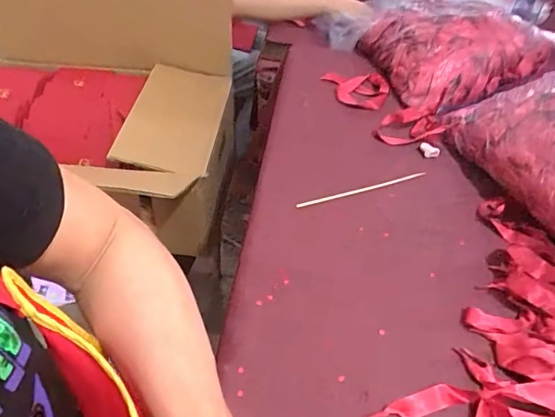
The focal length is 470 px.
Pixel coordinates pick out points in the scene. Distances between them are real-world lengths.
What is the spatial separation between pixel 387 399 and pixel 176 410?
0.846 feet

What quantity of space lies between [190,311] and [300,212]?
33.1cm

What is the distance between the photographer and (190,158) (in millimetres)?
1327

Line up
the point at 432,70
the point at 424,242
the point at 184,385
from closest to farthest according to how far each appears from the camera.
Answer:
the point at 184,385
the point at 424,242
the point at 432,70

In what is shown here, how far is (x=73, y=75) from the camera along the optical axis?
3.785 feet

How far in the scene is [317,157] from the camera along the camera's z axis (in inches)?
27.06

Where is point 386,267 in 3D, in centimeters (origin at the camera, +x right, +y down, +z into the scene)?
(12.9, 6.9, 55.8)

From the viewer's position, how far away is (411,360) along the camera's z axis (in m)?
0.469

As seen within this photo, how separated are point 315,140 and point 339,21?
51.2 centimetres

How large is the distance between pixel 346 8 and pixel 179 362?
100.6 cm

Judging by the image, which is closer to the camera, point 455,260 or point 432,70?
point 455,260

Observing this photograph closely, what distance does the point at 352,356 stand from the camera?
0.470 metres

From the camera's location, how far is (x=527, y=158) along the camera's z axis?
1.887ft

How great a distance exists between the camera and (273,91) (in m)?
1.010

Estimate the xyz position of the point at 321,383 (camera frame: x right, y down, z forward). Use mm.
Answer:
(42, 167, 449)

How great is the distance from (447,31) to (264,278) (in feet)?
1.724

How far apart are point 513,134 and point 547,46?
0.304 m

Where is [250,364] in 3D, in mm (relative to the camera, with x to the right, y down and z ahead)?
(-27, 153, 462)

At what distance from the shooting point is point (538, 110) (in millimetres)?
608

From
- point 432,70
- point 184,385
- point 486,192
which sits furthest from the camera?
point 432,70

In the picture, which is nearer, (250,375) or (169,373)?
(169,373)

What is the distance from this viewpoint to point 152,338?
267 millimetres

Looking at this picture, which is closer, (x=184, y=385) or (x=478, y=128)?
(x=184, y=385)
